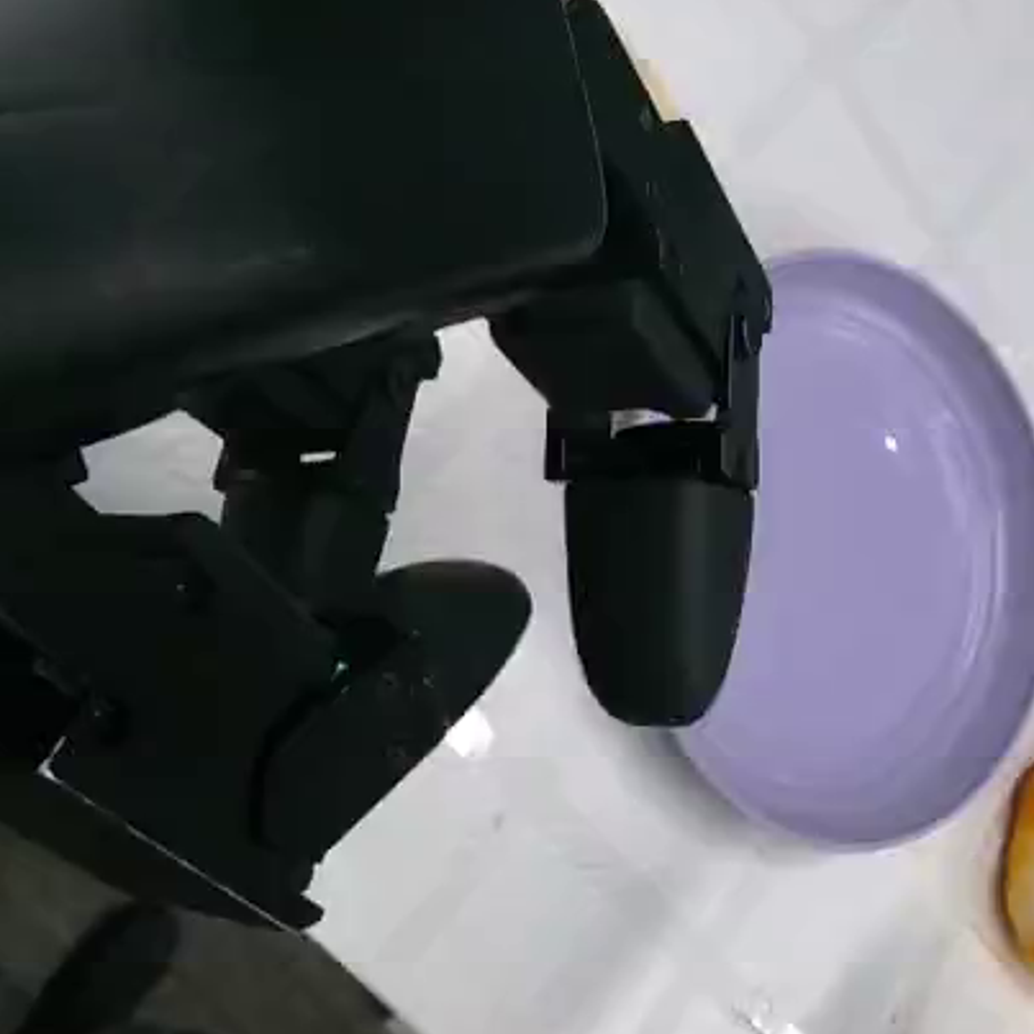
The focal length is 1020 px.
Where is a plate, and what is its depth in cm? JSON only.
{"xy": [901, 593], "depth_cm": 36.2}
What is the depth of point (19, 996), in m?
0.73
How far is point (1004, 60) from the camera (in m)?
0.43
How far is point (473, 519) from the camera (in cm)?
28.5
